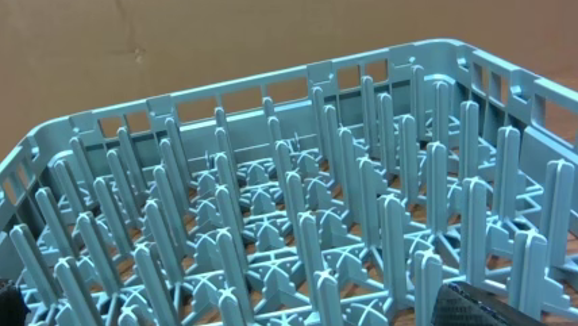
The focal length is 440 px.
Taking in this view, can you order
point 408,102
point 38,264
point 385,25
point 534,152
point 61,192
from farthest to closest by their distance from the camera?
point 385,25 > point 408,102 > point 61,192 > point 534,152 > point 38,264

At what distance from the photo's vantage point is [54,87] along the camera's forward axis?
0.567 m

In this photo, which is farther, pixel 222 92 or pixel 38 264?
pixel 222 92

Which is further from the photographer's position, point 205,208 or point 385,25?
point 385,25

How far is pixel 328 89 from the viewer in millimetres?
513

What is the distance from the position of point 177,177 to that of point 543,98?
0.337m

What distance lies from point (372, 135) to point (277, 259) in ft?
0.662

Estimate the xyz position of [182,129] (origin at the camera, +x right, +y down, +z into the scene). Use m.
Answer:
(-0.124, -0.039, 0.501)

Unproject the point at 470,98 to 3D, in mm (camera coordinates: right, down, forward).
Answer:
(187, -68, 484)

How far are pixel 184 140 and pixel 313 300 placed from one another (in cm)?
26.6

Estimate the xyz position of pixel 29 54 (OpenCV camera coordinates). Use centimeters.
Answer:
(-35.0, -14.5, 54.3)

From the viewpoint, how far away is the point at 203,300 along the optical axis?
1.055ft

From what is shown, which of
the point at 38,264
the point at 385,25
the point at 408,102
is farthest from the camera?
the point at 385,25

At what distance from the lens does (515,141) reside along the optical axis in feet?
1.108

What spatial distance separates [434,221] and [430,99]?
20.2 cm

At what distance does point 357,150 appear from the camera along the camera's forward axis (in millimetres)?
487

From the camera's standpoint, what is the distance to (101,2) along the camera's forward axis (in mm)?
525

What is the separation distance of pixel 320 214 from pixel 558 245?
0.163 m

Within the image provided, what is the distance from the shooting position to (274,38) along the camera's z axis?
57.4cm

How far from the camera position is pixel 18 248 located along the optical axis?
31.8 cm

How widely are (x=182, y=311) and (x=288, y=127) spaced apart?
25.4 cm

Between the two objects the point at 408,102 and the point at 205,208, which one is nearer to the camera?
the point at 205,208

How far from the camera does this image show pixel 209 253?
0.367 m
